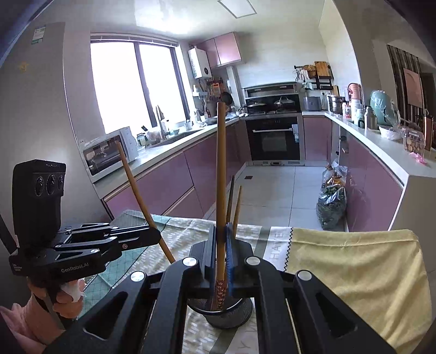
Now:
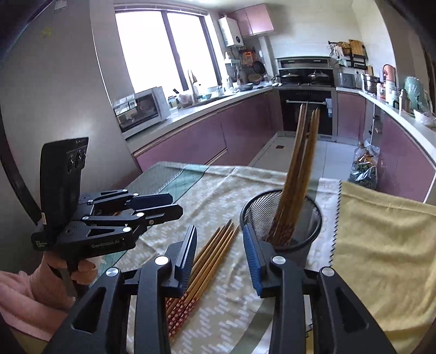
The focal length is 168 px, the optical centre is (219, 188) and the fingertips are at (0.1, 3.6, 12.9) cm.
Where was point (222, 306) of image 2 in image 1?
[183, 346]
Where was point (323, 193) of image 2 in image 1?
[273, 242]
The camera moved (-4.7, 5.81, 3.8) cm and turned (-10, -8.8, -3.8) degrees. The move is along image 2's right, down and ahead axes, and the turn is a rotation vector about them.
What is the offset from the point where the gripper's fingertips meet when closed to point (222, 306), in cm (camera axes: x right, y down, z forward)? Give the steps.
Same point in image 1: (183, 346)
Lens distortion: too large to triangulate
Estimated depth ≈ 18.2 cm
Right of the camera ≈ 0.5 cm
Down from the camera ≈ 15.6 cm
From the fingertips = (right, down, depth) - fingertips = (0.5, 15.6, 18.2) - (0.1, 3.6, 12.9) = (0.4, 12.0, 5.3) cm
Between the fingers? no
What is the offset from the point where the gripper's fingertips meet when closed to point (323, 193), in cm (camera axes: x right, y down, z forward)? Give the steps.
Same point in image 1: (273, 242)
Lens distortion: too large to triangulate
Estimated depth ≈ 29.1 cm
Right of the camera ≈ 21.0 cm
Down from the camera ≈ 0.9 cm
From the fingertips = (right, down, depth) - fingertips = (21.0, 0.9, 29.1) - (0.1, 3.6, 12.9) = (20.9, -2.7, 16.2) cm
Between the fingers? no
